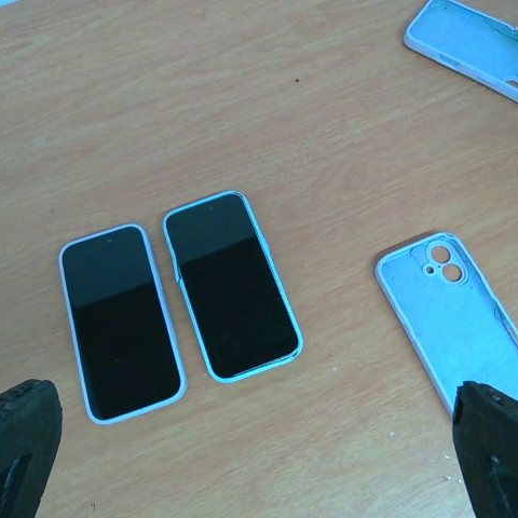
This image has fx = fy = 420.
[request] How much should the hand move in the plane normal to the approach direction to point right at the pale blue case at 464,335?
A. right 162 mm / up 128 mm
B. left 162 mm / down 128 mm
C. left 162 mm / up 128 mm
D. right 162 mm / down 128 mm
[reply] D.
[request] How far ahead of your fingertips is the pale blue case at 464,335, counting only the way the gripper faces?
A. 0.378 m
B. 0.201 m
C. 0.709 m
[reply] B.
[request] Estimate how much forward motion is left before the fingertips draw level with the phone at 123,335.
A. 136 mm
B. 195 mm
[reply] B.
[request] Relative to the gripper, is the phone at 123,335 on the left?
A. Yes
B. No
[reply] A.
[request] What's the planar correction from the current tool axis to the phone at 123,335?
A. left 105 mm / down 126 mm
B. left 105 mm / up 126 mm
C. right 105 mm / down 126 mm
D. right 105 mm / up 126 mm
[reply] A.
